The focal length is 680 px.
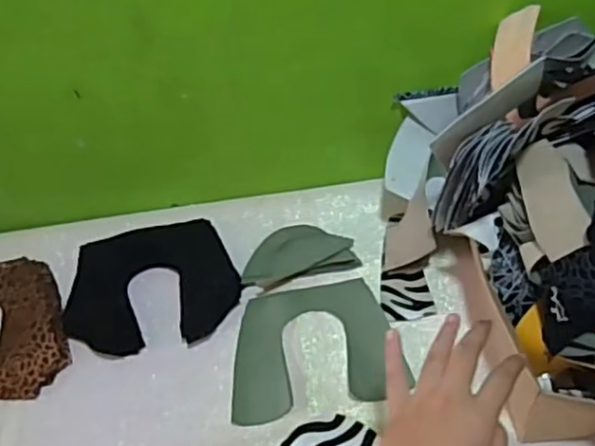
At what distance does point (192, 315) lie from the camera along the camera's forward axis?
66.5 centimetres

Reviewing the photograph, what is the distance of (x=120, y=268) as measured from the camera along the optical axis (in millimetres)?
694

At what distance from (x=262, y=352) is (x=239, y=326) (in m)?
0.035

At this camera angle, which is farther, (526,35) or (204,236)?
(204,236)

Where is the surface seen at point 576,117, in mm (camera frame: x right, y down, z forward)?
(217, -83, 509)

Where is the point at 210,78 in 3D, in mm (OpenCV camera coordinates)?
(-75, -127, 614)

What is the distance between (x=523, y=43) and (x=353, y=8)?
0.475ft

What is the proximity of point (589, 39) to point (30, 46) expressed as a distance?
0.471 metres

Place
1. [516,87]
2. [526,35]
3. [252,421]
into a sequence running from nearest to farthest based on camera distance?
1. [516,87]
2. [526,35]
3. [252,421]

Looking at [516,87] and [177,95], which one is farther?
[177,95]

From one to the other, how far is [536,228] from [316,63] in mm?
241

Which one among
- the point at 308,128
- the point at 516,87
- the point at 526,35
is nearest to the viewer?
the point at 516,87

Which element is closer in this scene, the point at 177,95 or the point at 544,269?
the point at 544,269

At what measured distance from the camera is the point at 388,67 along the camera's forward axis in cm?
61.7

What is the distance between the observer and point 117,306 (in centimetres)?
68.0

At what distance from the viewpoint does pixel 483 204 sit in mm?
572

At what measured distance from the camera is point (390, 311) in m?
0.645

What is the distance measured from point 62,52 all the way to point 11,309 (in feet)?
0.847

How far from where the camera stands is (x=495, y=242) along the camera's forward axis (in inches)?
21.84

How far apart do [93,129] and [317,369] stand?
0.303m

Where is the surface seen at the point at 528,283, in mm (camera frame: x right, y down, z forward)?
(189, 49, 540)

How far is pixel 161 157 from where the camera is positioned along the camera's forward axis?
0.690 m

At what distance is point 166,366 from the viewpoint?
2.124 feet
